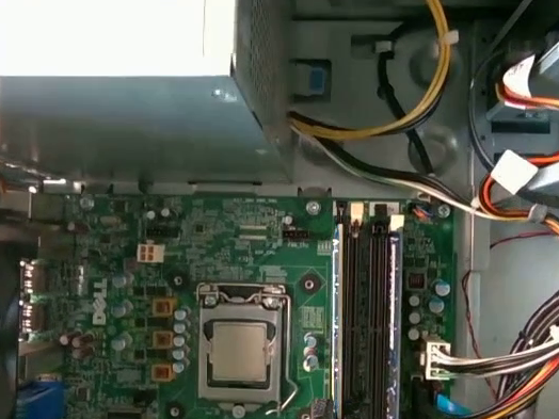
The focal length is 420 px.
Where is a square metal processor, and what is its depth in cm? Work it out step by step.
Pixel: (240, 351)
Opposite edges: (238, 321), (238, 384)
Size in pixels = 384 - 321 = 63 px
Physical size ≈ 3.5 cm
Depth = focal length * physical size / size in pixels = 420 * 3.5 / 63 = 23.3 cm
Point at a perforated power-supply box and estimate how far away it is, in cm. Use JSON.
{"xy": [112, 108], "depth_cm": 12.4}
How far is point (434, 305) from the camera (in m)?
0.227
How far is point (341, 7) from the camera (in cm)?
24.0
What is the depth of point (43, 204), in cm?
22.9
